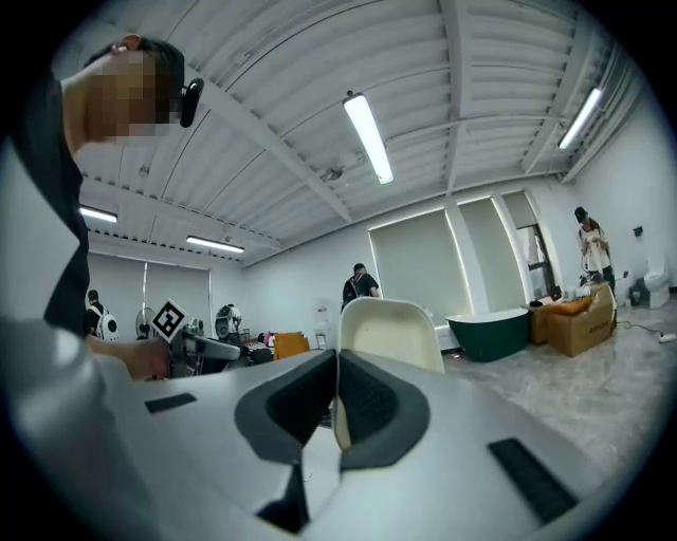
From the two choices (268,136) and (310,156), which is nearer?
(268,136)

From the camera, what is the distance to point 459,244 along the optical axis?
7.906ft

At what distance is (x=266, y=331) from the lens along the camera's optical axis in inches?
153.17

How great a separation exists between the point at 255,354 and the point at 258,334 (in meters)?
1.14

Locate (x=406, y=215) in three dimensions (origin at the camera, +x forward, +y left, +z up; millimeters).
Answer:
(2928, -1288, 1125)

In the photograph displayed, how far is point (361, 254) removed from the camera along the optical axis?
10.333 feet

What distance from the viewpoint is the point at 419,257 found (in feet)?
9.12

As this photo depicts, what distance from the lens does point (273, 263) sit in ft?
13.48

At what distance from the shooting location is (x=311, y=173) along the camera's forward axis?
1.88 meters

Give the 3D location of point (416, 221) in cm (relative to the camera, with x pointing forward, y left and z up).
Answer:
(288.2, -146.2, 99.0)

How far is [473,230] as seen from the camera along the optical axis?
238.4cm

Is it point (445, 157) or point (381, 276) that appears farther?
point (381, 276)

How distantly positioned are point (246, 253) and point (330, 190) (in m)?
3.20

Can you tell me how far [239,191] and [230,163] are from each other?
537mm

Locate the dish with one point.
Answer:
(391, 333)

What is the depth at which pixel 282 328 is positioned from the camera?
365.0 cm

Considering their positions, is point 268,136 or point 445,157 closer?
point 268,136

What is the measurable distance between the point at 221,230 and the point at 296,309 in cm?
227.9
